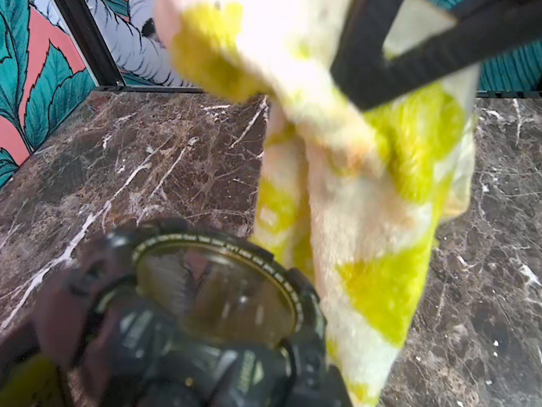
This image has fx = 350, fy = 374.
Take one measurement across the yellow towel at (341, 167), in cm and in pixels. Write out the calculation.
Real size ≈ 8.1 cm
Edge pixels: (256, 207), (471, 108)
Size in the image = √((471 - 256)² + (207 - 108)²) = 237 px
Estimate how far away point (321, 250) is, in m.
0.121
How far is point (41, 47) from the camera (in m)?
0.527
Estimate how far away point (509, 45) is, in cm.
8.1
